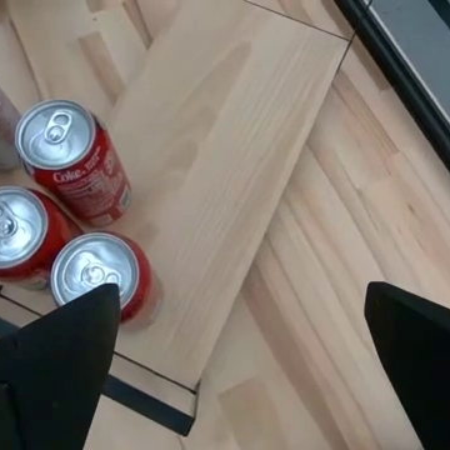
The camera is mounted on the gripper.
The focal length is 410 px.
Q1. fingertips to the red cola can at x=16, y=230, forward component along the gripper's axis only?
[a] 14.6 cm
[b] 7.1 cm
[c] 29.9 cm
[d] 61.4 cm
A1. a

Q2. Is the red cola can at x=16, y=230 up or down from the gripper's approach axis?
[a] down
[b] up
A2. a

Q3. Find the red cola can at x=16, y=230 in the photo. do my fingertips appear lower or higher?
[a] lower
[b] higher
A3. a

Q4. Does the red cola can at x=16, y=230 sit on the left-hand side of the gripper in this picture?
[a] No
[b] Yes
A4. b

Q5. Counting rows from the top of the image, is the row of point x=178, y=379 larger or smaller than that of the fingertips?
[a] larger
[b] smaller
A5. a

